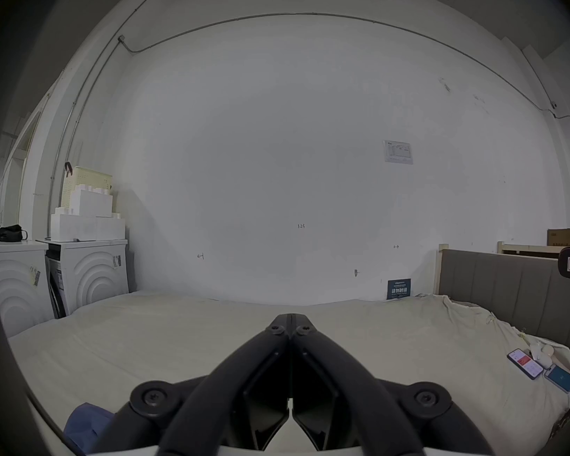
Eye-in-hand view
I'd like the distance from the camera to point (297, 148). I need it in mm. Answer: 1185 mm
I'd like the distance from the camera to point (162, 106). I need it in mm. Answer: 1278 mm
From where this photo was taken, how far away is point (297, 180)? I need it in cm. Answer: 118.1 cm
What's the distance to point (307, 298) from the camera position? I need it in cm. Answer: 115.1 cm
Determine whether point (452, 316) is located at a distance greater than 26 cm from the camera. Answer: yes
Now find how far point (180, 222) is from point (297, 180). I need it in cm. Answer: 81.9 cm
